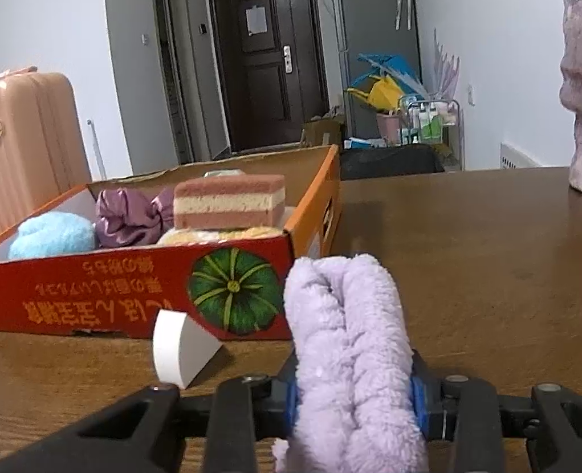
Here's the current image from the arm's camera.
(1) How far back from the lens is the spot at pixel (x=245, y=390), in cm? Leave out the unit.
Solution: 9.2
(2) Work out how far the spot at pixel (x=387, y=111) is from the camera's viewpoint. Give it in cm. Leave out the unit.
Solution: 245.0
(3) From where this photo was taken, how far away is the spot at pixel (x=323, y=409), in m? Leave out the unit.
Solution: 0.096
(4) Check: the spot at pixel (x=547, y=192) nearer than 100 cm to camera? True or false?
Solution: True
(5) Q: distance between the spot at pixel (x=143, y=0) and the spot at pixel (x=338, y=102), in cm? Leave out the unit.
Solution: 246.7
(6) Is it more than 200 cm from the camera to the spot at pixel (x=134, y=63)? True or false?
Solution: True
